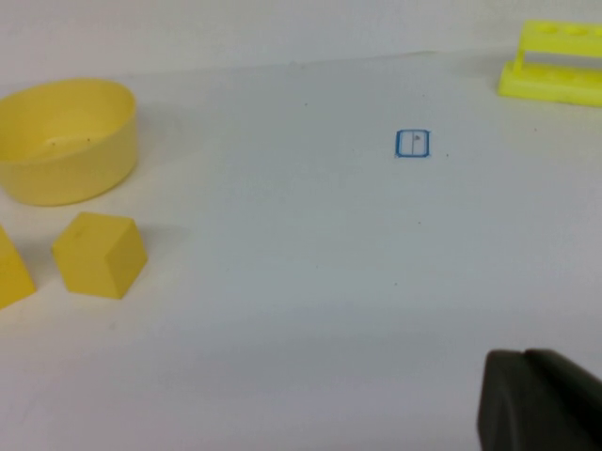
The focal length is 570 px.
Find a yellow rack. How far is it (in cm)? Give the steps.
Position in the image: (528, 80)
Edges: (550, 99), (555, 22)
Size in pixels = sqrt((555 - 550)**2 + (99 - 22)**2) = 77 px
Actual size ~ 6.9 cm
Depth = focal length * actual size / size in pixels = 570 * 6.9 / 77 = 51.1 cm
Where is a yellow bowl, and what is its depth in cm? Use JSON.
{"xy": [68, 132], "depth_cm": 50.1}
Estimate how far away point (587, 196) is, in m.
0.41
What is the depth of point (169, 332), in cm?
34.0
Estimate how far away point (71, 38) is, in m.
0.58
